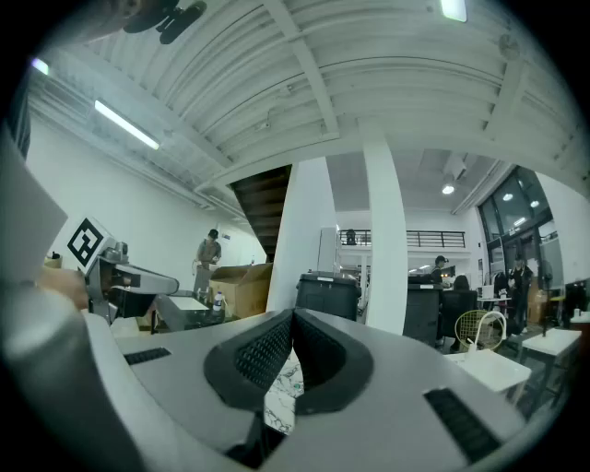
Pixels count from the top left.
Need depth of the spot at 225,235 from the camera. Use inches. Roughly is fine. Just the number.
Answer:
151
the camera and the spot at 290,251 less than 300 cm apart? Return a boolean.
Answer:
true
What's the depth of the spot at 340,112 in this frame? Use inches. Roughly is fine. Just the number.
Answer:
46
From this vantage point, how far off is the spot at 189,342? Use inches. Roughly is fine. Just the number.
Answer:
2
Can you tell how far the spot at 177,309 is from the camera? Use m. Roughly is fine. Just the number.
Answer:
0.91
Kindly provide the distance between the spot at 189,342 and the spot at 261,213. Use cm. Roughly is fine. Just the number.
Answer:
271
